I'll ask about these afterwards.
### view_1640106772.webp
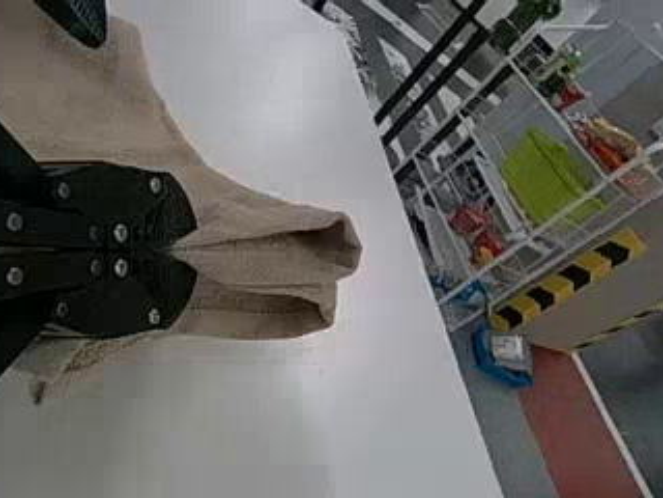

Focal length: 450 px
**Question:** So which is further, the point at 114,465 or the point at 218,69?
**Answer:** the point at 218,69

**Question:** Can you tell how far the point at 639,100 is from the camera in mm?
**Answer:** about 1994 mm

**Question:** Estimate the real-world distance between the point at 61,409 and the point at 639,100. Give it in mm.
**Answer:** about 2470 mm

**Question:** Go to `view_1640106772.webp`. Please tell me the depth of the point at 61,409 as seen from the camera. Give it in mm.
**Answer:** about 233 mm

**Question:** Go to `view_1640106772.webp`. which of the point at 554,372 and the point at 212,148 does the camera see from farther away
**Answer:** the point at 554,372

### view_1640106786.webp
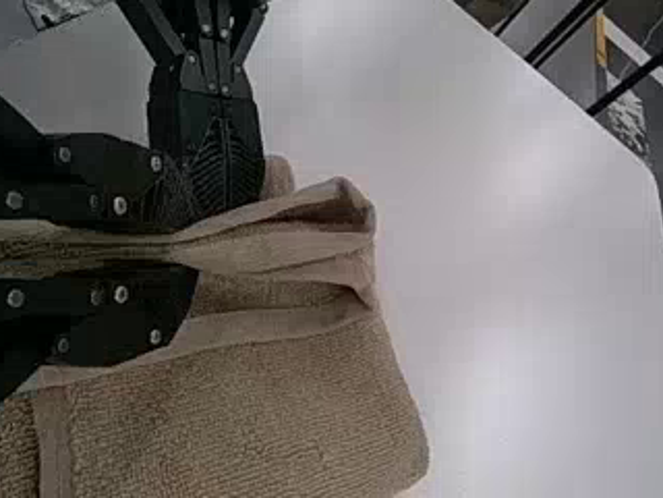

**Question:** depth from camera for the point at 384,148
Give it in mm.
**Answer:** about 374 mm

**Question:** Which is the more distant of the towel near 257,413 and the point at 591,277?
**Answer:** the point at 591,277

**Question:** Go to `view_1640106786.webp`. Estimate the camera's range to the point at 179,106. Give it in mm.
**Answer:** about 209 mm

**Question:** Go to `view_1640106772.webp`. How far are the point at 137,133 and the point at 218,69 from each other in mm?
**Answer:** about 205 mm

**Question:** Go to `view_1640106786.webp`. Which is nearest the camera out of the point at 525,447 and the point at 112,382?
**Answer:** the point at 112,382

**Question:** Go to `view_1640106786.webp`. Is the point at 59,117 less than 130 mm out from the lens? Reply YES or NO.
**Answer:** NO

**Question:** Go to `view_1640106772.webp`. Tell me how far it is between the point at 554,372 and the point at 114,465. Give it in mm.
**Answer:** about 2815 mm

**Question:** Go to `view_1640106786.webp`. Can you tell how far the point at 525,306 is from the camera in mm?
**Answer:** about 360 mm

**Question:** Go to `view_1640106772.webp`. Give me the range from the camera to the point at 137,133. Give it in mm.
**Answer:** about 364 mm

